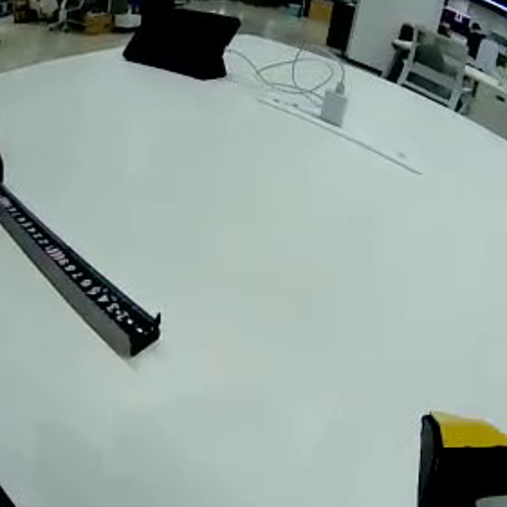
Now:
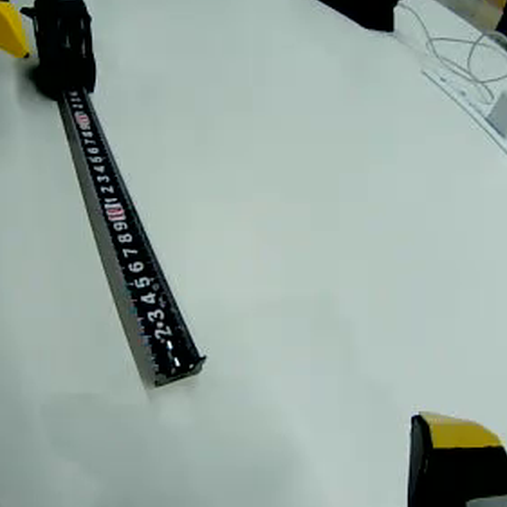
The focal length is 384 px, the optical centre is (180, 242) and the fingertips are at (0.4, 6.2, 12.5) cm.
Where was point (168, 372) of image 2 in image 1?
[137, 341]
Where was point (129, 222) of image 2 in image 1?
[68, 257]
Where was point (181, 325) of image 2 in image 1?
[133, 306]
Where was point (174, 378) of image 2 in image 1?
[143, 346]
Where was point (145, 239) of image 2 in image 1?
[84, 263]
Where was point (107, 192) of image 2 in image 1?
[44, 243]
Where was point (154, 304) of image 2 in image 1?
[108, 301]
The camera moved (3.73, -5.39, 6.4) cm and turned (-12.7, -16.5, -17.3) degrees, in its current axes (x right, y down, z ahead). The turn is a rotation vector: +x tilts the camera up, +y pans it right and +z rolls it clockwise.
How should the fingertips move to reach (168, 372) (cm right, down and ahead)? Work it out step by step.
Same point in image 1: (137, 341)
Lens distortion: small
Without the rotation = (137, 341) rotated by (12.7, 16.5, 17.3) degrees = (233, 254)
Parallax in y = 254 − 372 = -118 px
Pixels from centre = 254 − 242 = 12 px
Depth = (focal length × move down − pixels from centre × move ahead) / parallax = (384 × (-5.39) − 12 × 6.4) / (-118) = (-2069.76 − 76.8) / (-118) = -2146.56 / (-118) = 18.2 cm
Right of the camera ≈ -0.6 cm
Down from the camera ≈ 6.4 cm
From the fingertips = (right, down, depth) − fingertips = (-0.6, 6.4, 18.2) − (0.4, 6.2, 12.5) = (-1.0, 0.2, 5.7) cm
Would closing now pinch that exact spot? no
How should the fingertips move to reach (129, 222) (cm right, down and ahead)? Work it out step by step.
Same point in image 1: (68, 257)
Lens distortion: small
Without the rotation = (68, 257) rotated by (12.7, 16.5, 17.3) degrees = (193, 156)
Parallax in y = 156 − 222 = -66 px
Pixels from centre = 156 − 242 = -86 px
Depth = (focal length × move down − pixels from centre × move ahead) / parallax = (384 × (-5.39) − (-86) × 6.4) / (-66) = (-2069.76 − (-550.4)) / (-66) = -1519.36 / (-66) = 23.0 cm
Right of the camera = (x − centre x) × depth / focal length = (129 − 180) × 23.0 / 384 = -3.1 cm
Down from the camera = (y − centre y) × depth / focal length = (222 − 242) × 23.0 / 384 = -1.2 cm
From the fingertips = (right, down, depth) − fingertips = (-3.1, -1.2, 23.0) − (0.4, 6.2, 12.5) = (-3.5, -7.4, 10.5) cm
Would closing now pinch that exact spot? no
